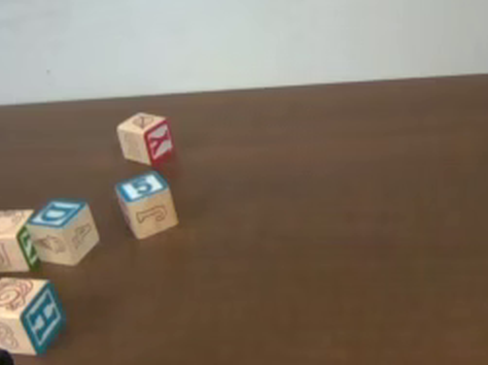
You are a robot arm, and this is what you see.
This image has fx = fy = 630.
Operator: What does the pale block at x=146, y=204 measure across? (Unit: millimeters)
Robot: 33
Operator: Where along the depth axis is the pale block at x=146, y=204, counting from the camera? (Unit: millimeters)
Robot: 425
